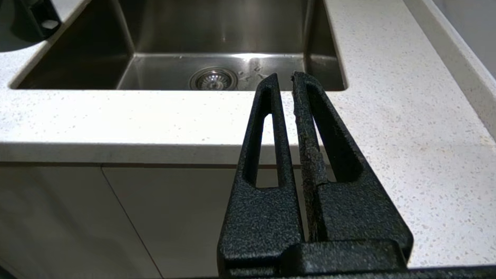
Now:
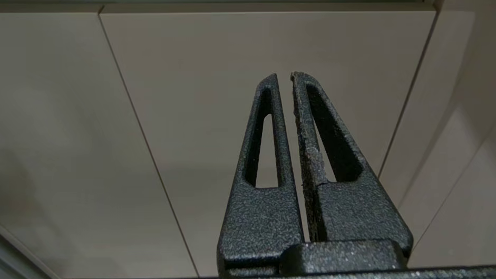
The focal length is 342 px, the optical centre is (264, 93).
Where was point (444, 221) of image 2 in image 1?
out of view
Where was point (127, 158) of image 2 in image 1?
[120, 237]
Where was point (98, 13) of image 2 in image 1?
[101, 167]
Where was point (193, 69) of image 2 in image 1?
[164, 194]
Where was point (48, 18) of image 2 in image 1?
[67, 171]
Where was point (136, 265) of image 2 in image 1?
out of view
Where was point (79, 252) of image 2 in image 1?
out of view
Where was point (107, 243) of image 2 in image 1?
out of view
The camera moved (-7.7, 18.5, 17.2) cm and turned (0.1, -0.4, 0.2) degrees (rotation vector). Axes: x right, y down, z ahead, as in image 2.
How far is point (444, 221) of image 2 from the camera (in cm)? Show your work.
In image 1: out of view, so can't triangulate
Depth ~ 40.7 cm
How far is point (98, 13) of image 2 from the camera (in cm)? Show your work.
In image 1: (101, 167)
Lens distortion: small
Corrected for the turn = (101, 167) rotated by (-0.1, 0.4, -0.2) degrees = (104, 168)
Disparity in y = 168 - 13 = 155 px
Pixels from centre = 168 - 93 = 75 px
Depth = (focal length * move down - pixels from centre * move ahead) / disparity = (342 * 18.5 - 75 * 17.2) / 155 = (6327 - 1290) / 155 = 5037 / 155 = 32.5 cm
